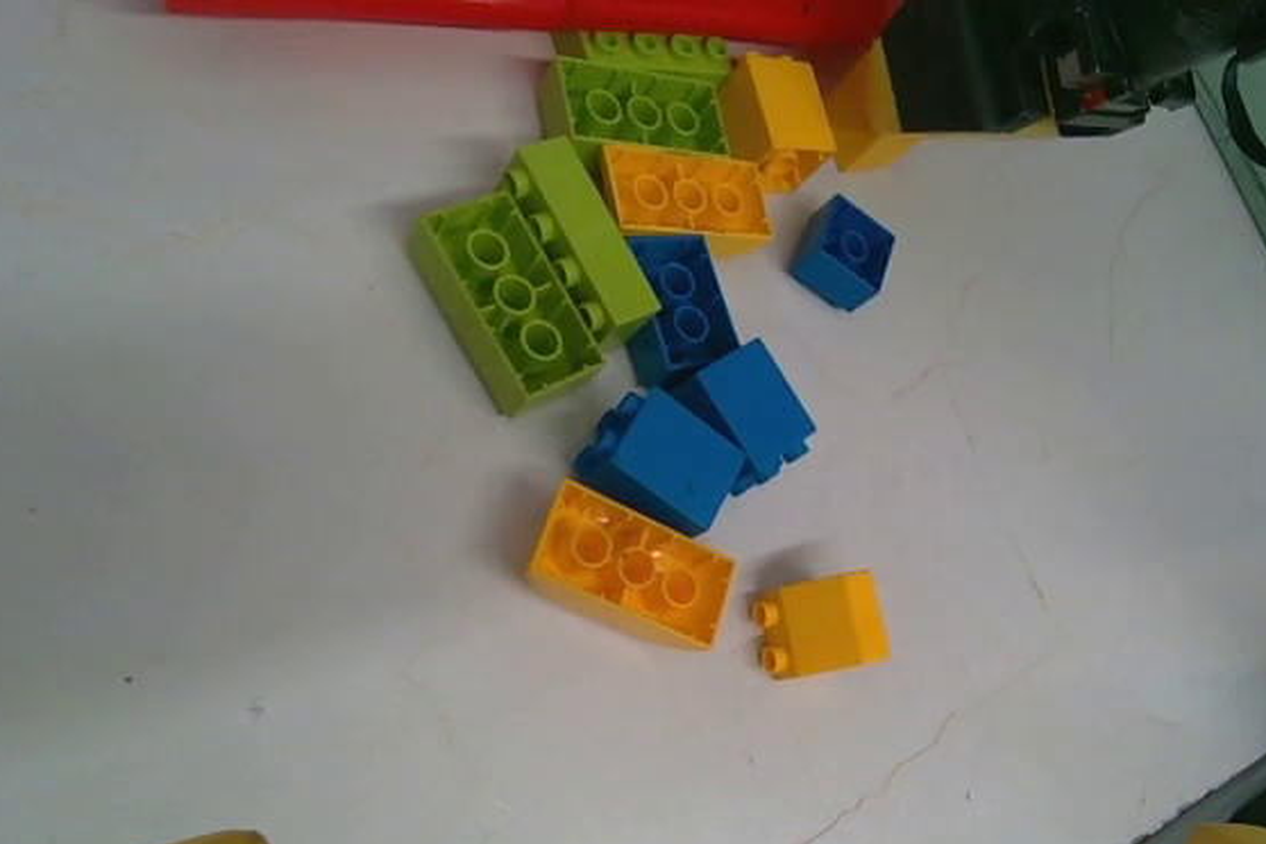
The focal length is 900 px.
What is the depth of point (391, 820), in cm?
24.5
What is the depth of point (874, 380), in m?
0.372
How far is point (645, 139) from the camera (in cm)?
31.3
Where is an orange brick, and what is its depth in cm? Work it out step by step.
Pixel: (631, 561)
Opposite edges: (542, 529), (721, 616)
Apparent size = √((721 − 542)² + (616 − 529)²) = 199 px
Actual size ≈ 6.3 cm
Distance = focal length × actual size ÷ apparent size = 900 × 6.3 ÷ 199 = 28.5 cm
